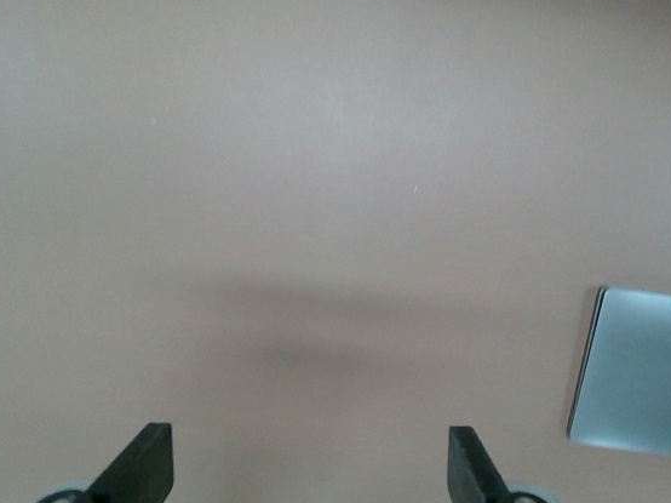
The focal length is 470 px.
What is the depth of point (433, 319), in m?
0.590
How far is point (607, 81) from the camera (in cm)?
54.4
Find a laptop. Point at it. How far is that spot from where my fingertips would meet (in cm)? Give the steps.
Where the fingertips would meet: at (312, 435), depth ≈ 16.4 cm
Laptop: at (651, 384), depth ≈ 60.0 cm
Forward = object depth - fingertip depth = 60.0 - 16.4 = 43.6 cm
Right of the fingertips ≈ 41.0 cm
Down from the fingertips ≈ 10.2 cm
Straight-line distance = √(forward² + right² + down²) = √(43.6² + 41.0² + 10.2²) = 60.7 cm
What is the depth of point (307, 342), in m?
0.595
